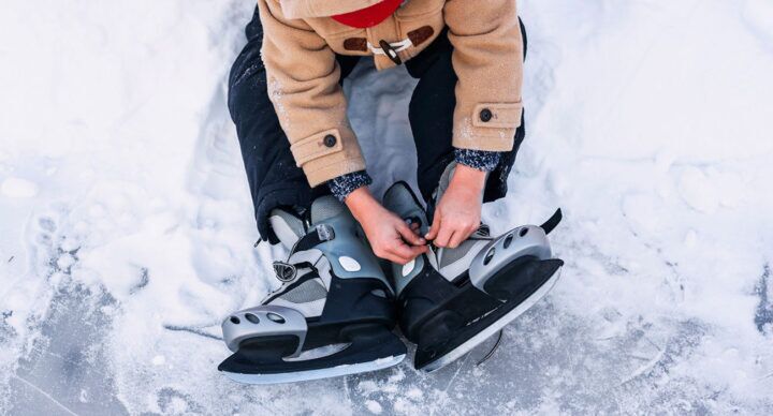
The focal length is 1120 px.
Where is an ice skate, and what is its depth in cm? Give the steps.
Pixel: (468, 283)
Endpoints: (399, 320), (558, 219)
Apparent span = √((558 - 399)² + (320 - 219)²) = 188 px
Physical span ≈ 25.4 cm
Depth = focal length × physical span / apparent span = 1120 × 25.4 / 188 = 151.3 cm
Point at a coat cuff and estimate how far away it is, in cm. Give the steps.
Pixel: (327, 156)
Endpoints: (295, 160), (360, 151)
Apparent span = √((360 - 295)² + (160 - 151)²) = 66 px
Physical span ≈ 8.9 cm
Depth = focal length × physical span / apparent span = 1120 × 8.9 / 66 = 151.0 cm
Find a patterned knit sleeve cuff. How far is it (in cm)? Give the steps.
Pixel: (478, 159)
Endpoints: (454, 156), (498, 162)
Apparent span = √((498 - 454)² + (162 - 156)²) = 44 px
Physical span ≈ 6.1 cm
Depth = focal length × physical span / apparent span = 1120 × 6.1 / 44 = 155.3 cm
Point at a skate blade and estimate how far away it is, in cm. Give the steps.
Pixel: (316, 373)
Endpoints: (225, 375), (402, 360)
Apparent span = √((402 - 225)² + (375 - 360)²) = 178 px
Physical span ≈ 23.3 cm
Depth = focal length × physical span / apparent span = 1120 × 23.3 / 178 = 146.6 cm
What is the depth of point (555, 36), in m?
1.79
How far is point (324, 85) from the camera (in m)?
1.53
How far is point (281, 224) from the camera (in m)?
1.60
